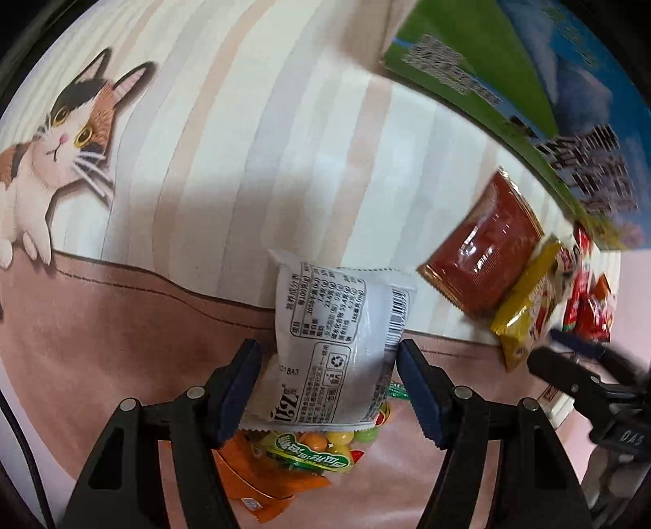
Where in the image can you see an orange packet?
(259,484)

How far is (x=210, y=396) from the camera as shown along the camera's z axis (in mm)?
72

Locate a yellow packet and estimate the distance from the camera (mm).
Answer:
[525, 304], 125 mm

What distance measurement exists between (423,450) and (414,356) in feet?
0.37

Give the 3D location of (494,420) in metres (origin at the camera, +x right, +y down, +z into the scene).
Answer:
(0.056, 0.050, 0.059)

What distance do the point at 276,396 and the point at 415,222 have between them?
10.6 centimetres

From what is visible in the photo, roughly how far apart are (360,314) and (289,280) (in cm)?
3.5

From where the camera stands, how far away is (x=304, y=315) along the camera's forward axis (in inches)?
4.09

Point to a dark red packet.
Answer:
[484,264]

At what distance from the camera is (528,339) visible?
13.1 centimetres

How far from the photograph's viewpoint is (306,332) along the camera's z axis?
0.344 ft

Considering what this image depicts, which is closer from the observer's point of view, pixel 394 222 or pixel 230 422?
pixel 230 422

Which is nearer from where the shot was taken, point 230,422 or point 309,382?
point 230,422

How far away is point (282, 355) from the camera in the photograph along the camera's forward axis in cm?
10.4

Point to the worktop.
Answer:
(102,333)

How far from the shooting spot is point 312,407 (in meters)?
0.11

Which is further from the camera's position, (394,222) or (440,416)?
(394,222)

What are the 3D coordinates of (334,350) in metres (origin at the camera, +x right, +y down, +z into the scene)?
(0.003, 0.035, 0.108)

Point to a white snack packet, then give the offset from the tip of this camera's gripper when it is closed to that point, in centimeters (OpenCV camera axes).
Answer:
(337, 345), offset (0.5, -0.2, -2.3)

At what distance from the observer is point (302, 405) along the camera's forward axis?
10.7 centimetres

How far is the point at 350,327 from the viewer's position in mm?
108

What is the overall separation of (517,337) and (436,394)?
106 millimetres
